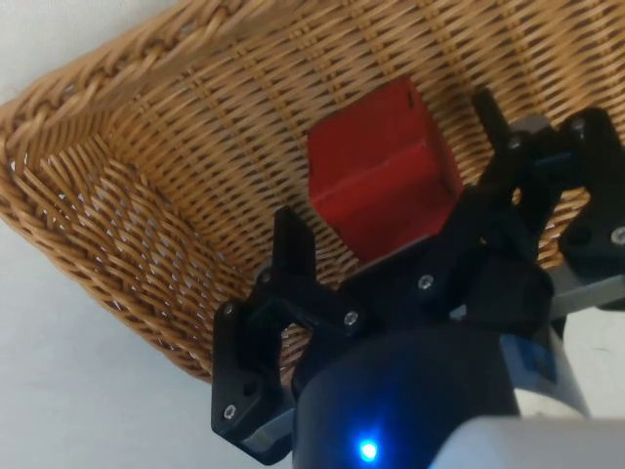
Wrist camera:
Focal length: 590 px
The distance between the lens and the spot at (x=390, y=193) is 23 cm.
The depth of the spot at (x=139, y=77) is 21 cm.
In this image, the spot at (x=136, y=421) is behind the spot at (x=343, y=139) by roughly 23 cm.
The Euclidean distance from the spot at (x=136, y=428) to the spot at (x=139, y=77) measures 35 cm.
